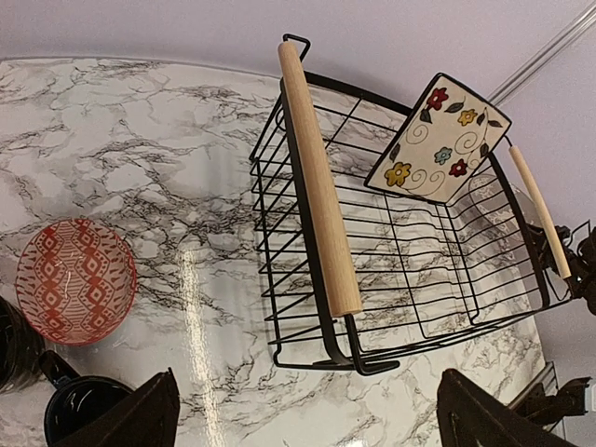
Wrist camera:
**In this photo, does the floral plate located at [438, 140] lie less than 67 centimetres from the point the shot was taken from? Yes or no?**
yes

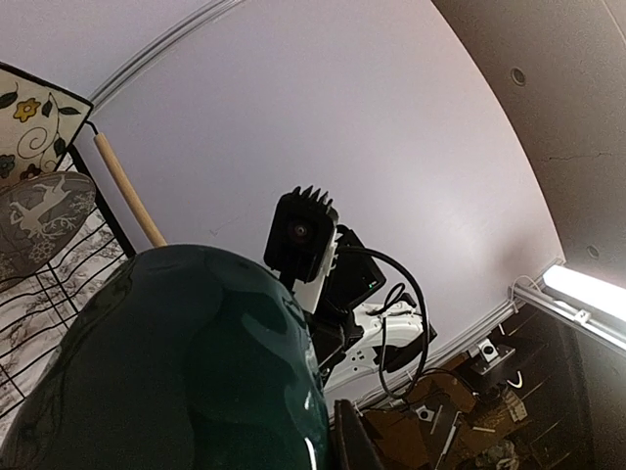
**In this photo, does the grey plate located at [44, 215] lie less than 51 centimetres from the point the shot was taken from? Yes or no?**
yes

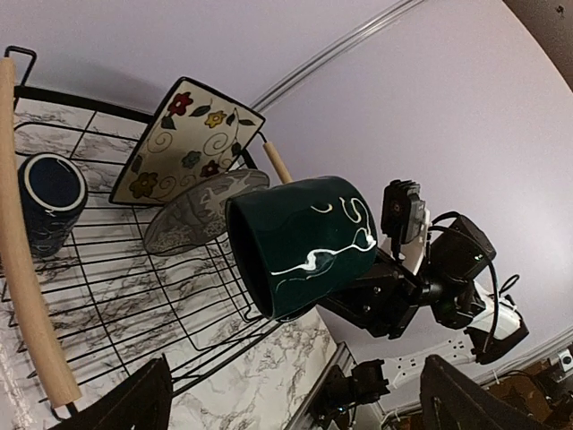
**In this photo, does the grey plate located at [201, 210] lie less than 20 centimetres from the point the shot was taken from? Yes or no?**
no

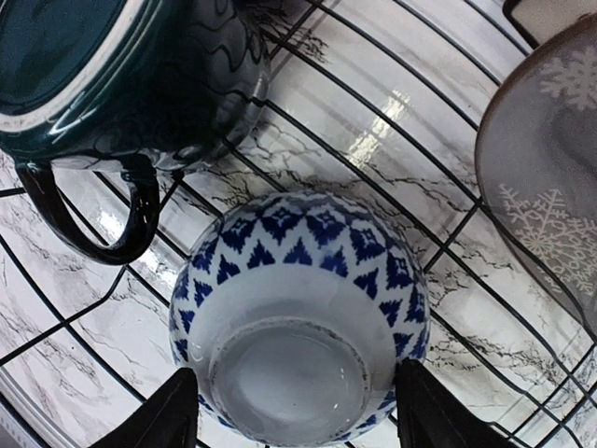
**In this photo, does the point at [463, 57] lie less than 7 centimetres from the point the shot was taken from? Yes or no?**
no

